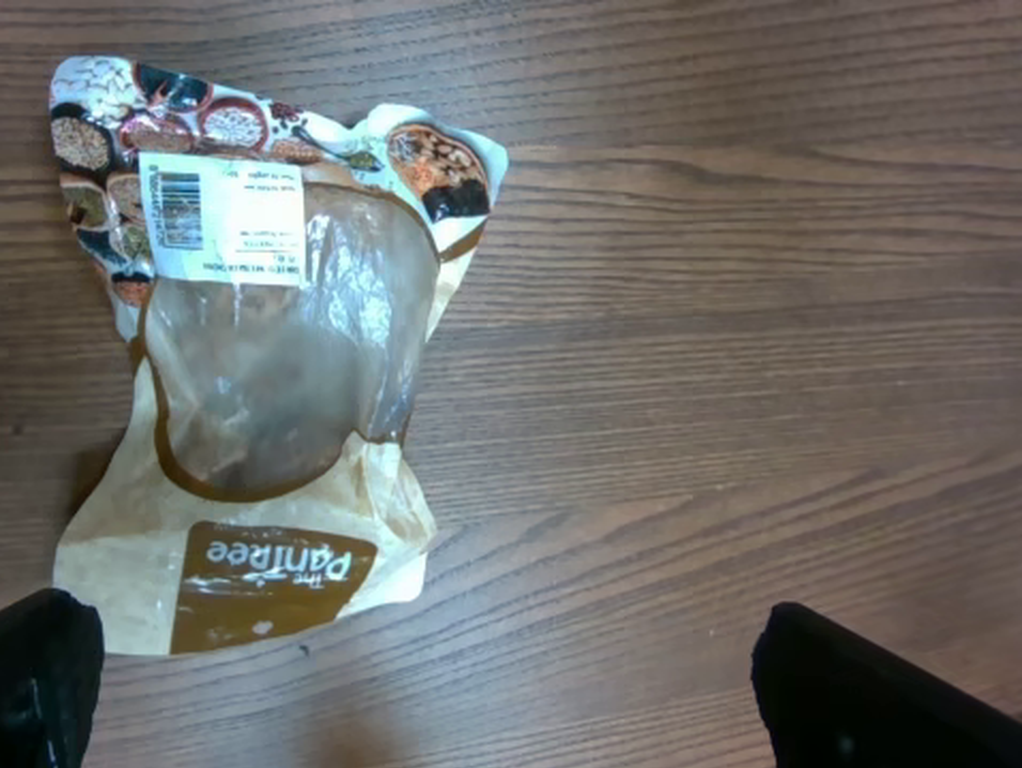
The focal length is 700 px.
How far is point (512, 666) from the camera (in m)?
0.349
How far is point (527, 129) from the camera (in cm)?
28.2
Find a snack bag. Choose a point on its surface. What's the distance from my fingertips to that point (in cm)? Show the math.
Where the fingertips would meet: at (416, 633), depth ≈ 9.5 cm
Snack bag: at (279, 225), depth ≈ 21.9 cm
Forward = object depth − fingertip depth = 21.9 − 9.5 = 12.4 cm
Right of the fingertips ≈ -4.4 cm
Down from the fingertips ≈ -8.5 cm
Total distance = √(forward² + right² + down²) = √(12.4² + (-4.4)² + (-8.5)²) = 15.7 cm
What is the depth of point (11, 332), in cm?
25.8
